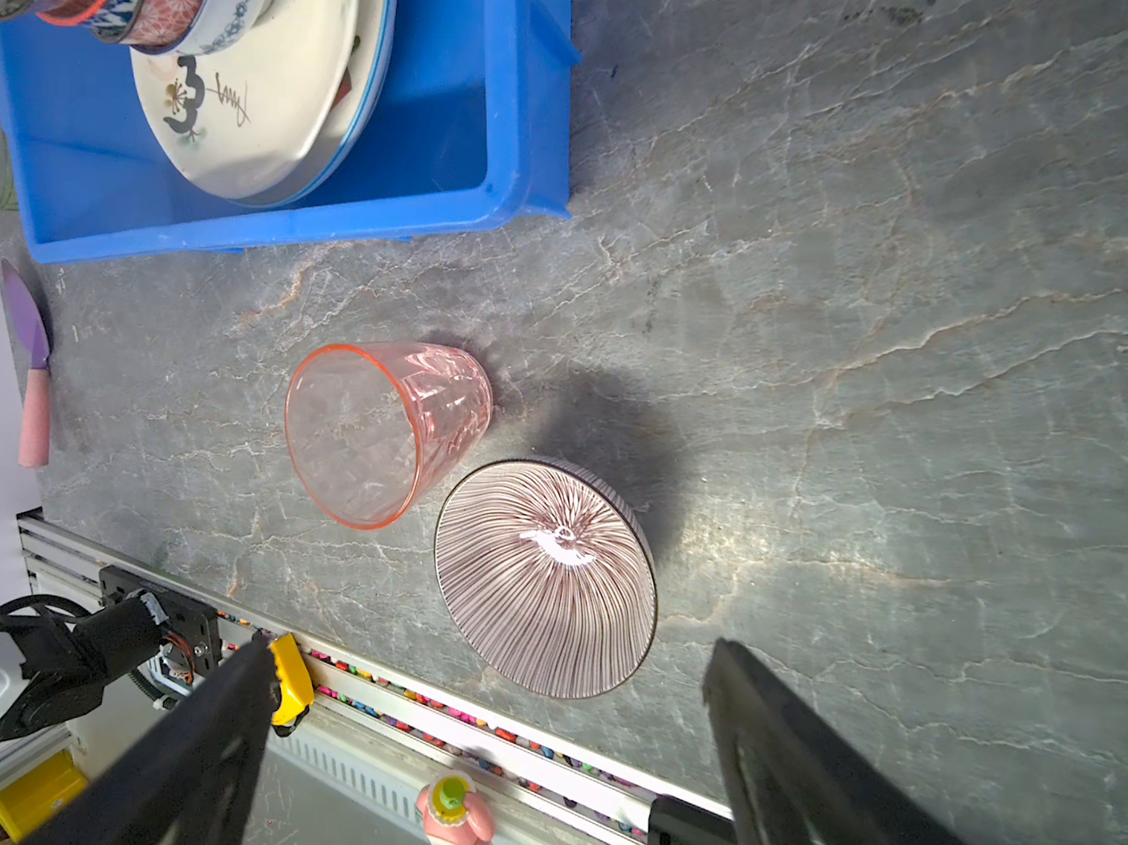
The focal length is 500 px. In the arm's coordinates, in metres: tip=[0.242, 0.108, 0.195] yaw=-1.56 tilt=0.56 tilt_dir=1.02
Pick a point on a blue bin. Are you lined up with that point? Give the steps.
Blue bin: pixel (459, 161)
Going straight down, the gripper lands at: (654, 429)
Gap right in the picture: about -0.111 m
Gap up in the picture: about 0.131 m
Picture right, in the arm's axes = (cos(yaw), sin(yaw)) = (cos(-1.56), sin(-1.56)) = (0.011, -1.000)
Picture up, in the arm's axes = (-sin(yaw), cos(yaw)) = (1.000, 0.011)
Move = gap right * picture right + gap up * picture up = -0.111 * (0.011, -1.000) + 0.131 * (1.000, 0.011) = (0.130, 0.112) m
New position = tip + move = (0.242, 0.108) + (0.130, 0.112) = (0.372, 0.220) m
Distance to move = sqrt(0.130^2 + 0.112^2) = 0.172 m
Lined up (within 0.02 m)? 0.172 >= 0.02, so no
